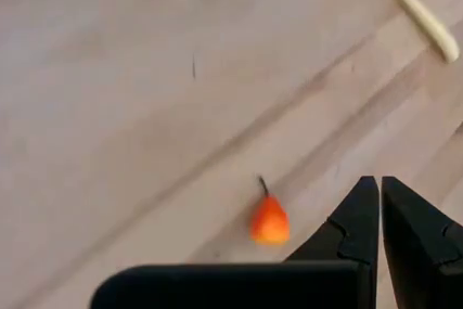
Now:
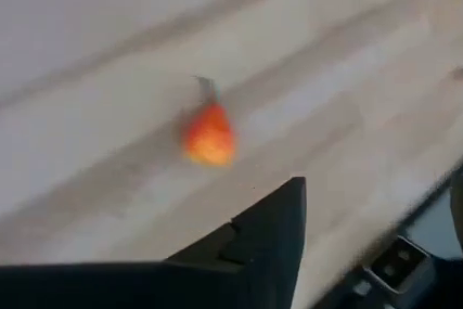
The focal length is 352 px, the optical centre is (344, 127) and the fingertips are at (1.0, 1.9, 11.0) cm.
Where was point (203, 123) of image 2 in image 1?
[265, 212]
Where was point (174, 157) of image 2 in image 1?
[246, 243]
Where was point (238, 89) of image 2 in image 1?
[284, 180]
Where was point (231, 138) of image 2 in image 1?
[286, 219]
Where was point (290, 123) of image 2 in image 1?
[328, 198]
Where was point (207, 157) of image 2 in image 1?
[270, 238]
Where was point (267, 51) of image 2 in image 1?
[301, 146]
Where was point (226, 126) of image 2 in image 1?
[281, 211]
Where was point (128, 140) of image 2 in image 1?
[211, 235]
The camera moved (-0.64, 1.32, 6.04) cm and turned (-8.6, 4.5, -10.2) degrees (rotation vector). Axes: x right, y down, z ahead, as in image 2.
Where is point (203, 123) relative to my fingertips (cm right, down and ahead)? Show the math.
Match in image 1: (265, 212)
Lens distortion: small
Without the rotation = (265, 212) rotated by (8.6, -4.5, 10.2) degrees = (228, 142)
Disparity in x = 228 − 203 = 25 px
Pixels from centre = 228 − 344 = -116 px
Depth = (focal length × move right − pixels from centre × move ahead) / disparity = (352 × (-0.64) − (-116) × 6.04) / 25 = (-225.28 − (-700.64)) / 25 = 475.36 / 25 = 19.0 cm
Right of the camera = (x − centre x) × depth / focal length = (203 − 344) × 19.0 / 352 = -7.6 cm
Down from the camera = (y − centre y) × depth / focal length = (123 − 127) × 19.0 / 352 = -0.2 cm
Offset = (right, down, depth) − fingertips = (-7.6, -0.2, 19.0) − (1.0, 1.9, 11.0) = (-8.6, -2.1, 8.0) cm
Between the fingers? no
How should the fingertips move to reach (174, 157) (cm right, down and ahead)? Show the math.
Match in image 1: (246, 243)
Lens distortion: small
Without the rotation = (246, 243) rotated by (8.6, -4.5, 10.2) degrees = (205, 168)
Disparity in x = 205 − 174 = 31 px
Pixels from centre = 205 − 344 = -139 px
Depth = (focal length × move right − pixels from centre × move ahead) / disparity = (352 × (-0.64) − (-139) × 6.04) / 31 = (-225.28 − (-839.56)) / 31 = 614.28 / 31 = 19.8 cm
Right of the camera = (x − centre x) × depth / focal length = (174 − 344) × 19.8 / 352 = -9.6 cm
Down from the camera = (y − centre y) × depth / focal length = (157 − 127) × 19.8 / 352 = 1.7 cm
Offset = (right, down, depth) − fingertips = (-9.6, 1.7, 19.8) − (1.0, 1.9, 11.0) = (-10.6, -0.2, 8.8) cm
Between the fingers? no
